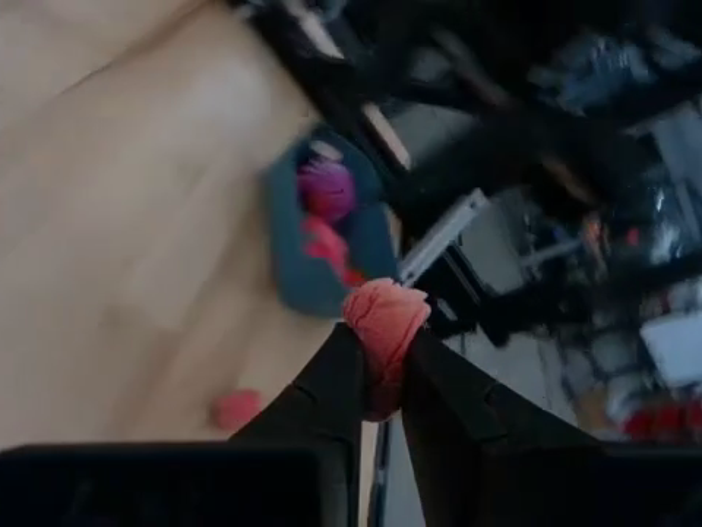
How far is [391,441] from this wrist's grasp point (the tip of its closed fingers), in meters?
0.333

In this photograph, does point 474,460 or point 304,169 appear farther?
point 304,169

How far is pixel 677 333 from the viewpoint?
3.910m

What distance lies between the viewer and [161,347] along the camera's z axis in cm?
26.0

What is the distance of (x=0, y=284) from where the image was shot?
204 millimetres

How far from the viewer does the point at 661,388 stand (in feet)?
12.972

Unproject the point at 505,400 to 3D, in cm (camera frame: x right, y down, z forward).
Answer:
(2.3, 2.0, 7.0)

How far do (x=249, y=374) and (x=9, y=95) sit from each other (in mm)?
207

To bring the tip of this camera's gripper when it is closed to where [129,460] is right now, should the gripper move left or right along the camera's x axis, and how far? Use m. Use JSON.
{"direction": "left", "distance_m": 0.023}

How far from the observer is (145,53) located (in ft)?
1.123

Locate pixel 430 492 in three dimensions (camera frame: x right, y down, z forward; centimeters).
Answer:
(1.3, 3.8, 7.9)

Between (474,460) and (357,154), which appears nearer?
(474,460)

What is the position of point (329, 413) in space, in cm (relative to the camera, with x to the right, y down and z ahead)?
(-0.3, 2.1, 6.5)

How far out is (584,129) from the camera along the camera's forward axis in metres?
0.213

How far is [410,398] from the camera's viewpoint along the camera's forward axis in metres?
0.089

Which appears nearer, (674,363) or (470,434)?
(470,434)

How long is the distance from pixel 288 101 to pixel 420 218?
0.225 meters

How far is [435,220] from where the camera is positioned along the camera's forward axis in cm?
60.9

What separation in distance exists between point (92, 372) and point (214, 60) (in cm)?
29.9

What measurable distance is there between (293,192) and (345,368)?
29.7cm

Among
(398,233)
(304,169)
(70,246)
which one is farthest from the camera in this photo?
(398,233)

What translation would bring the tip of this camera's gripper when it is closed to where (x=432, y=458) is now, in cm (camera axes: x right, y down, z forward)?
(0.7, 1.2, -3.2)

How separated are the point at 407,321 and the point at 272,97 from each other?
426 millimetres

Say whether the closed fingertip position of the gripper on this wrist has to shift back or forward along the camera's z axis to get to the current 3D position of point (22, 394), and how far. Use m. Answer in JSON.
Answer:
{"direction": "forward", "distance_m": 0.086}

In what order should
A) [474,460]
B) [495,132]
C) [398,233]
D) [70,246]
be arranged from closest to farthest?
1. [474,460]
2. [495,132]
3. [70,246]
4. [398,233]

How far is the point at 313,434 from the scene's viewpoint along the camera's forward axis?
0.196 feet

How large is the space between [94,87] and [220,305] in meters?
0.159
